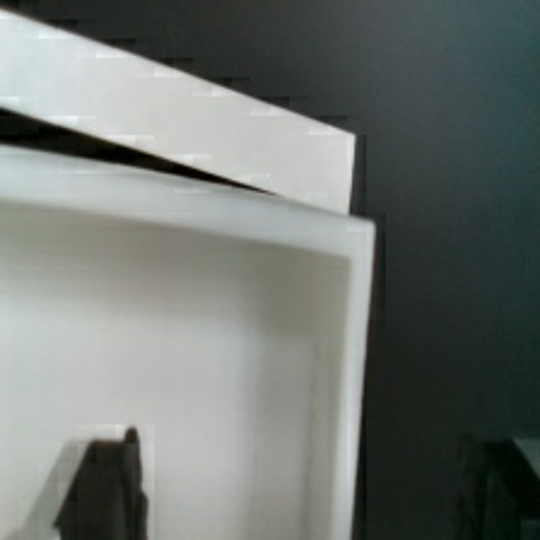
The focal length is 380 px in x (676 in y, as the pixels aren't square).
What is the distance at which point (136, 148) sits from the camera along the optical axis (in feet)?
0.505

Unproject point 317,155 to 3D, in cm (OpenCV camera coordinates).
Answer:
(1.8, -2.7, 16.3)

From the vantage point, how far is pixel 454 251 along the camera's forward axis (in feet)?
0.677

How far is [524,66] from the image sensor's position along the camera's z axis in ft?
0.672

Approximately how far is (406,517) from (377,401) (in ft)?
0.138

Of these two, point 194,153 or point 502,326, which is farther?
point 502,326

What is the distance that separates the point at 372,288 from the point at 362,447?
49mm

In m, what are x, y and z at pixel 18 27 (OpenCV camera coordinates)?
(-0.096, -0.050, 0.142)

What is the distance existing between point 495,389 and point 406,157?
9.2 centimetres

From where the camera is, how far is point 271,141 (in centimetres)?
15.9

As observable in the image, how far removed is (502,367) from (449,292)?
1.64 inches

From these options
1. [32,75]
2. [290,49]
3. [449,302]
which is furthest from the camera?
[449,302]

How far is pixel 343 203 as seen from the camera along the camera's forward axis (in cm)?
16.6

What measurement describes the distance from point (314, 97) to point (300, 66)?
1.1 cm

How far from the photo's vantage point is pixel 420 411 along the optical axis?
21.0cm

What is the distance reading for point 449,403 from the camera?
0.212 meters

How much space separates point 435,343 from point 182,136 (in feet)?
0.481

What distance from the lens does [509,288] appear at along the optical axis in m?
0.212

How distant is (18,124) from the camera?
0.170 m

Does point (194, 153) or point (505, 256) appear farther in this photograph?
point (505, 256)

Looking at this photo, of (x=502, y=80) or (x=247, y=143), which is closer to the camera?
(x=247, y=143)

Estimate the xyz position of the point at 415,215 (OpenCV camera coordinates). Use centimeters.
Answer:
(7.5, -1.5, 20.2)

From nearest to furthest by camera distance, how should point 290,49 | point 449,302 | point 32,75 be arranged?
point 32,75, point 290,49, point 449,302
